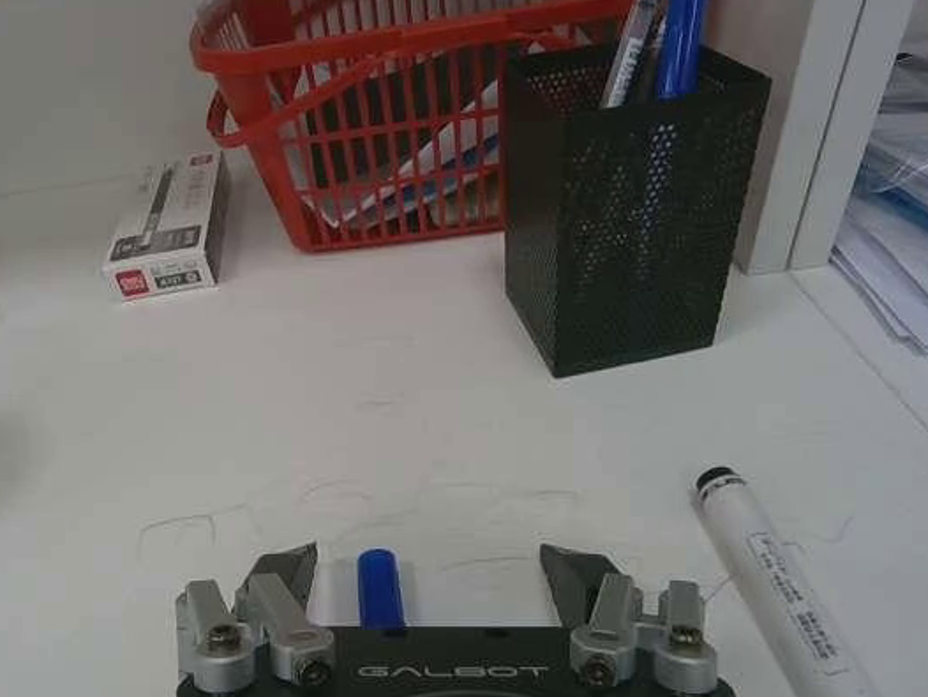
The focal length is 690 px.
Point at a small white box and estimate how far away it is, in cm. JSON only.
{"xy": [170, 223], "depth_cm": 39.9}
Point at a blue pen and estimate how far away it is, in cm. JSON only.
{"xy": [378, 586], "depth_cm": 21.1}
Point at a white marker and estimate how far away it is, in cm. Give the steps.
Location: (815, 637)
Edge pixels: (787, 677), (847, 641)
Apparent size = sqrt((847 - 787)^2 + (677 - 641)^2) = 70 px
Physical size ≈ 1.8 cm
Depth = focal length * physical size / apparent size = 690 * 1.8 / 70 = 17.7 cm
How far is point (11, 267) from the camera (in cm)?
43.5
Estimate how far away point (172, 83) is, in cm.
48.1
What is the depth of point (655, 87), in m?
0.27
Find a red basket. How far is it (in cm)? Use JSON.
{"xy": [369, 106], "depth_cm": 33.0}
